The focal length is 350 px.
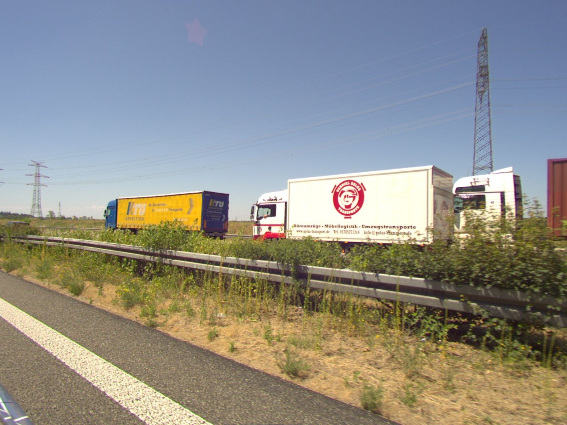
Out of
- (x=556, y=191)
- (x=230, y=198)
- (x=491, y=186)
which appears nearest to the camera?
(x=491, y=186)

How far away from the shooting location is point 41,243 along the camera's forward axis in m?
13.2

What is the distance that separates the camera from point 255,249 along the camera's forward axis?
225 inches

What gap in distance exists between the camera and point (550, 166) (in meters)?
13.3

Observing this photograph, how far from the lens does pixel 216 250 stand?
706 centimetres

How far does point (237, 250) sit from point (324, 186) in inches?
344

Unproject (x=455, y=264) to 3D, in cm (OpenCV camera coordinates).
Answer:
(202, 59, 421)

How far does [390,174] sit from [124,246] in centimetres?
906

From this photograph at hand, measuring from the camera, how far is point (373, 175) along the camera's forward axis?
521 inches

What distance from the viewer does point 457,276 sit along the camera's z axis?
3872 mm

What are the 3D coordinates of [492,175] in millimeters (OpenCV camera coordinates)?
(6302, -1073, 10855)

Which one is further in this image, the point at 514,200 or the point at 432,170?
the point at 432,170

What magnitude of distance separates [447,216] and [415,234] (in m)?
0.60

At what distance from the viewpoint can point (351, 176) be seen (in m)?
13.8

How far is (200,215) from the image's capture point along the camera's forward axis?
86.1 feet

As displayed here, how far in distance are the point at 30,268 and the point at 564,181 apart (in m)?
18.0

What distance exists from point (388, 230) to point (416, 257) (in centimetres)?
106

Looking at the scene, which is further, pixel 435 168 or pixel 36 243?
pixel 36 243

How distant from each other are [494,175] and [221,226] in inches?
698

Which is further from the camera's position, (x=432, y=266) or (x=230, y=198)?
(x=230, y=198)

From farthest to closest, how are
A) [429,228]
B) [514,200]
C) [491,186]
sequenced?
[491,186] → [429,228] → [514,200]

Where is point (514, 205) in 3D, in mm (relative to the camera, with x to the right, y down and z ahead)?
(2290, -65, 3577)

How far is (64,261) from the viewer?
11.1 m
